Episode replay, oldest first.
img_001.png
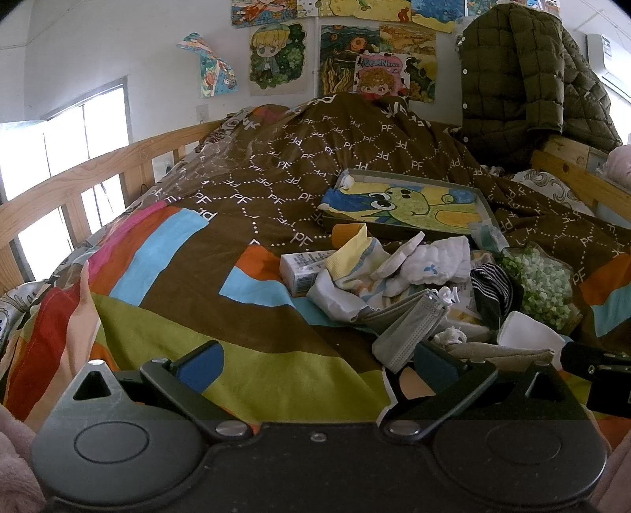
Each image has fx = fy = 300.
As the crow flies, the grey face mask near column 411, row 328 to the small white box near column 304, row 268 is 0.179 m.
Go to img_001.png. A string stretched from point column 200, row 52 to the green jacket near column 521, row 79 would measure 1.308 m.
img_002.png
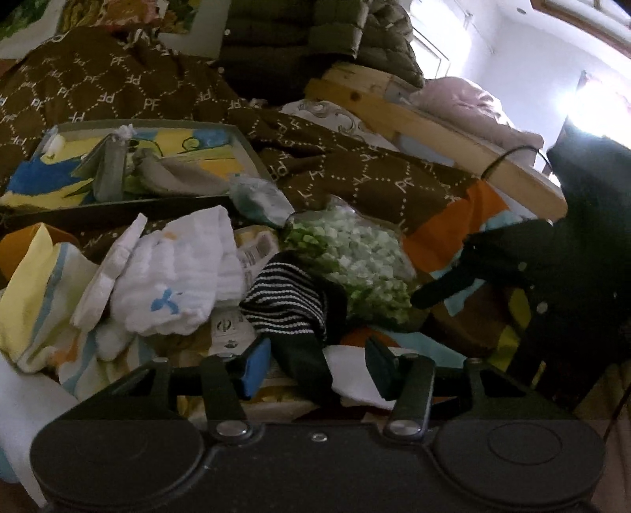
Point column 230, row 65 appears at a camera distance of 0.674 m.
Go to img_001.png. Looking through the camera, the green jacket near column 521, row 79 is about 0.646 m away.
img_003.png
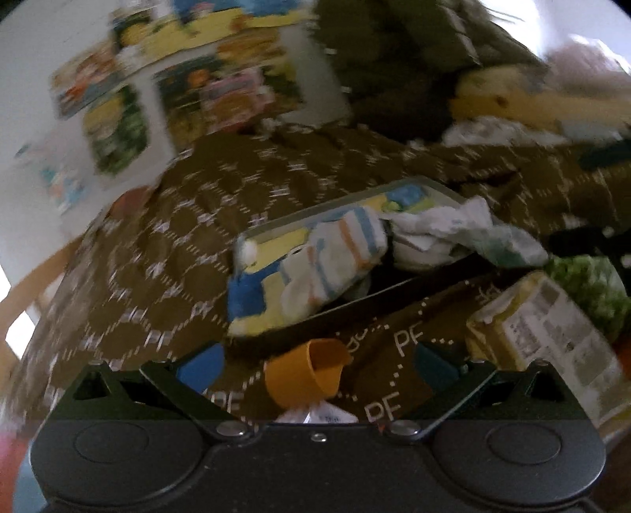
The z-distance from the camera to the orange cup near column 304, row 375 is 0.201 m.
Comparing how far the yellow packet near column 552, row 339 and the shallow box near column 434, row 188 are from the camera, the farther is the shallow box.
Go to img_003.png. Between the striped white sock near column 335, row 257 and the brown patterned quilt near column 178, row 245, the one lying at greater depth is the brown patterned quilt.
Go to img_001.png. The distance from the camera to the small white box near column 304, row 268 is 0.406 m.
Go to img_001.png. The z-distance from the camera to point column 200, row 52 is 0.987 m.
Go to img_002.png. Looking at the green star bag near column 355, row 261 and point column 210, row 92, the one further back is point column 210, row 92.
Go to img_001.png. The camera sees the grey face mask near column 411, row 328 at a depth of 0.279 m.
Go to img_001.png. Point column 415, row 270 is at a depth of 0.375 m.
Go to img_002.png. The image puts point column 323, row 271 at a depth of 0.271 m.
